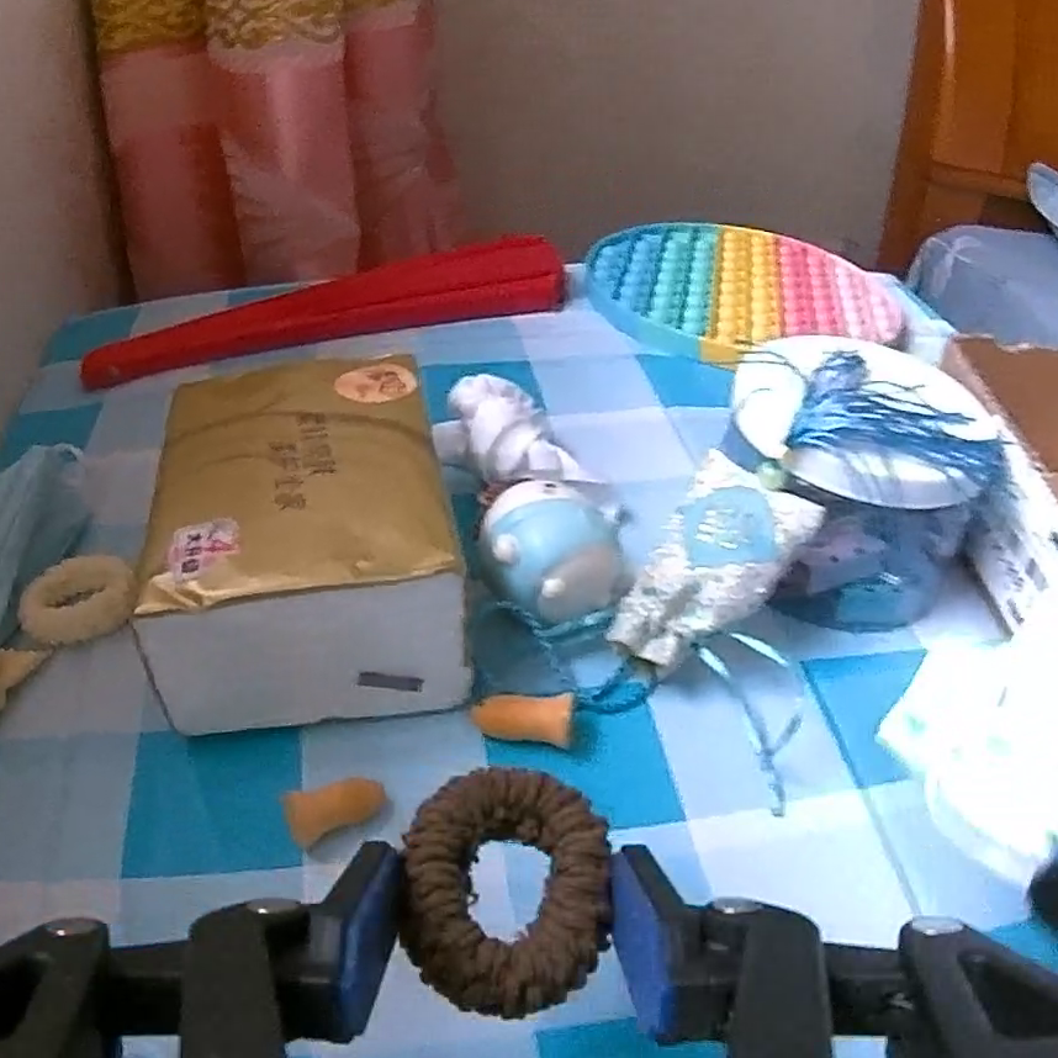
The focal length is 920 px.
- Would sliding the rainbow pop toy leftward in the image start closing the horizontal gap to the orange foam earplug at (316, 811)?
- Yes.
- If the tissue pack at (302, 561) were shoved straight toward the rainbow pop toy, which way would it slide in the camera's view, left or right?
- Right.
- After turning the picture upside down, would the orange foam earplug end up nearer the bottom edge than the tissue pack?
- No.
- If the picture stays fixed, which way must the frame move to put the orange foam earplug in the centre, left or right?
- Left.
- Suppose the tissue pack gets bumped rightward in the photo. Does that move it toward the centre?
- Yes.
- Is the sign of range_to(the tissue pack) minus range_to(the rainbow pop toy) negative or positive?
- Negative.
